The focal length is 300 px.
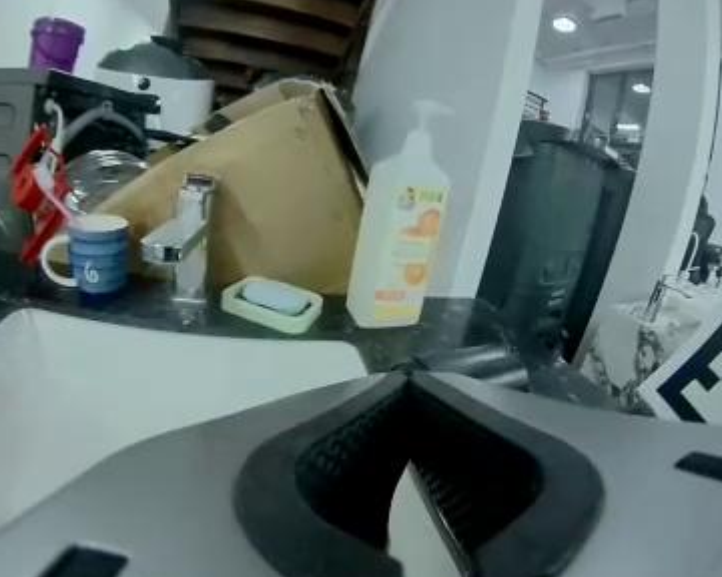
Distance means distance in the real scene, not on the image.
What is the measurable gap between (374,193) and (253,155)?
0.163m

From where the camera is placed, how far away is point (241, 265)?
0.445m

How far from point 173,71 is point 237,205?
3.614ft

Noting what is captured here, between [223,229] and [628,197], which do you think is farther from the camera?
[628,197]

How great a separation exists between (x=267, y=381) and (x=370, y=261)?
7.18 inches

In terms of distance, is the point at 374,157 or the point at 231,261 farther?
the point at 374,157

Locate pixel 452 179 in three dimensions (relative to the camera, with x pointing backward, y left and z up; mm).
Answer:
(-839, -273, 326)

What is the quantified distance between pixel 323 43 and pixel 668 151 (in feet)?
7.038

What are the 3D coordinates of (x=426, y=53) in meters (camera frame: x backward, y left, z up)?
(-0.988, -0.249, 0.970)

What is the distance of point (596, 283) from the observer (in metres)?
1.179

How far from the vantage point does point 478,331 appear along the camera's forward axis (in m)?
0.454

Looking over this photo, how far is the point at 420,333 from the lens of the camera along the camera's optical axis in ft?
1.414

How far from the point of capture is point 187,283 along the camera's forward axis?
1.247ft

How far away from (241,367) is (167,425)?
9.8cm

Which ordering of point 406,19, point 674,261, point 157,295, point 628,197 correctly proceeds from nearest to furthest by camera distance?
point 157,295
point 674,261
point 628,197
point 406,19

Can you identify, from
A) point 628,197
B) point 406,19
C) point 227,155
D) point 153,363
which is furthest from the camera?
point 406,19

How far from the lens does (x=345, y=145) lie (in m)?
0.365

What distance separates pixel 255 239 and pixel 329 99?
0.219m

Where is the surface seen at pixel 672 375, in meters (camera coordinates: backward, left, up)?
(-0.284, -0.401, -0.143)

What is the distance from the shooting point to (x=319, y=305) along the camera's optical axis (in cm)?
43.5

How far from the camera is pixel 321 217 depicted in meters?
0.419

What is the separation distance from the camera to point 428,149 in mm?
353
